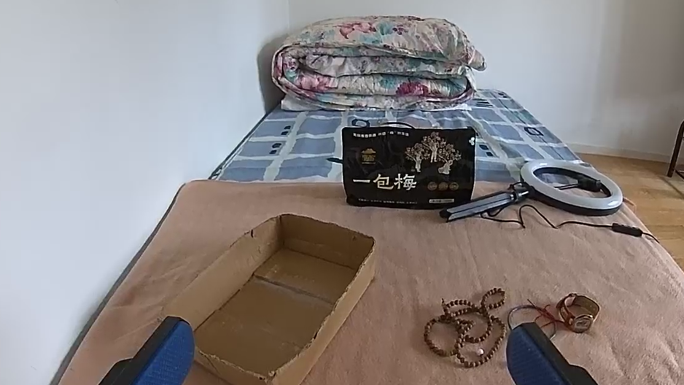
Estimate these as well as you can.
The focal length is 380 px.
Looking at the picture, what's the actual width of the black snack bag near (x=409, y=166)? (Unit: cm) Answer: 15.1 cm
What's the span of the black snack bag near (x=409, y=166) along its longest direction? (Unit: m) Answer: 0.241 m
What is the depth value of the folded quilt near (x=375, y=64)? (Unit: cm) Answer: 124.2 cm
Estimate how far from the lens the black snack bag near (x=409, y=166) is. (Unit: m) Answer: 0.662 m
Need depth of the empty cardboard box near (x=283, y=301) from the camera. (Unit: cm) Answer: 48.9 cm
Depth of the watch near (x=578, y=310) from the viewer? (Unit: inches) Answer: 17.6 in
